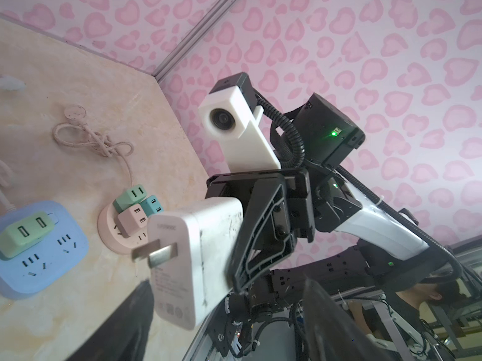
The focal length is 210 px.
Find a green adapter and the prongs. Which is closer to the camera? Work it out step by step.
Green adapter: at (22, 234), depth ≈ 22.7 cm
Prongs: at (155, 254), depth ≈ 9.8 cm
Comparison: 9.8 < 22.7
Closer: prongs
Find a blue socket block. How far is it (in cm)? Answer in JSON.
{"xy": [41, 278], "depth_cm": 25.8}
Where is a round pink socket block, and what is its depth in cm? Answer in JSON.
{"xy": [111, 239], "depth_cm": 36.1}
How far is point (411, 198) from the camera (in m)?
0.65
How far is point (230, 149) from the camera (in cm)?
19.4
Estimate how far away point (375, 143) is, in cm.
66.3
